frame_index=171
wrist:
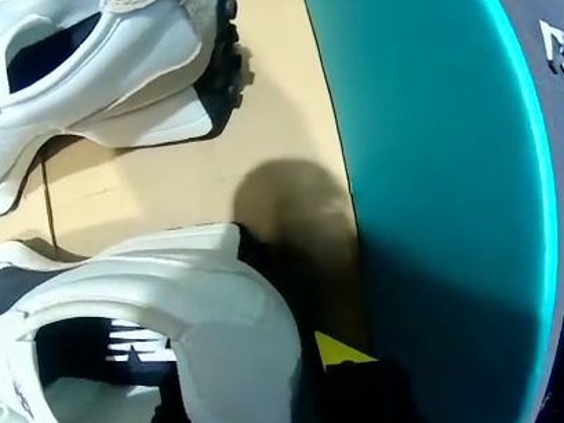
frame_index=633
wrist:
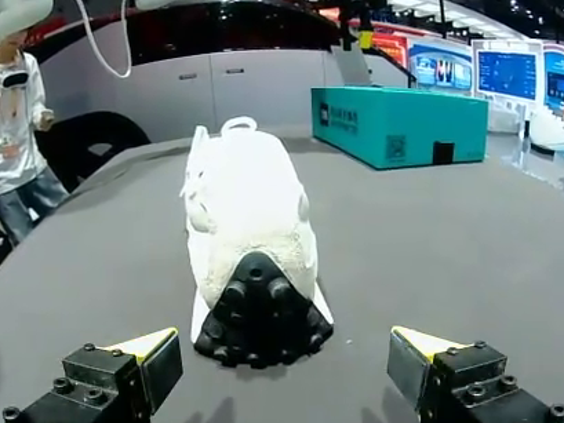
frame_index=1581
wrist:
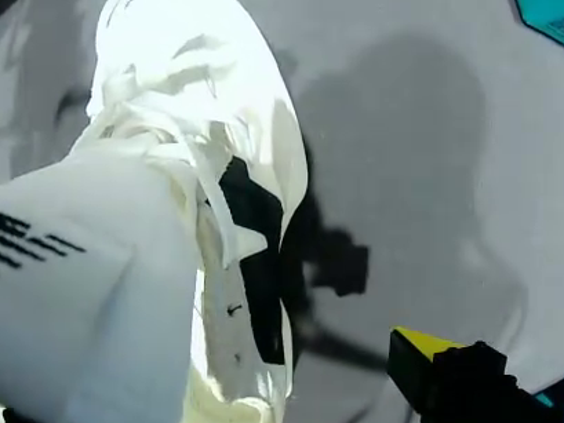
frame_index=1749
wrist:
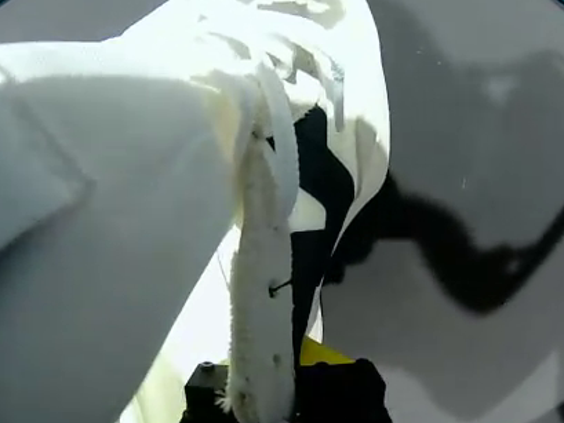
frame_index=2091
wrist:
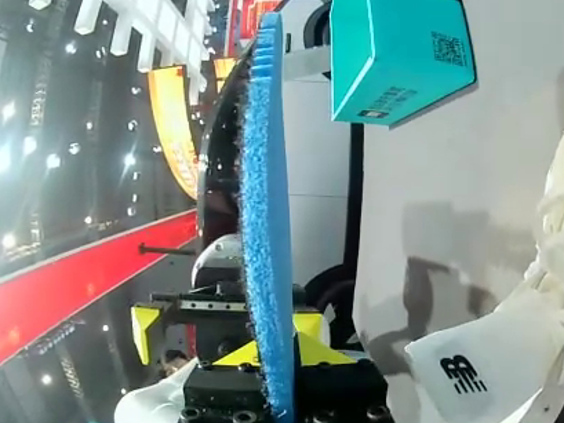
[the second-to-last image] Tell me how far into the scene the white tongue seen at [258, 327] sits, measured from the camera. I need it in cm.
6.9
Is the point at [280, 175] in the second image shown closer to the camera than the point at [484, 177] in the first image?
No.
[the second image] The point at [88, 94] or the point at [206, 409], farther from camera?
point at [88, 94]
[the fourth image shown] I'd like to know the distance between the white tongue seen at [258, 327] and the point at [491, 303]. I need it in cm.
16.5
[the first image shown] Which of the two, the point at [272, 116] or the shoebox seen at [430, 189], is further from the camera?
point at [272, 116]
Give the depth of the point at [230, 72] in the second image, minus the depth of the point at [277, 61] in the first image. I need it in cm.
225.1
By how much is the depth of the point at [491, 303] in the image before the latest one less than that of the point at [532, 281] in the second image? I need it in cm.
3.9
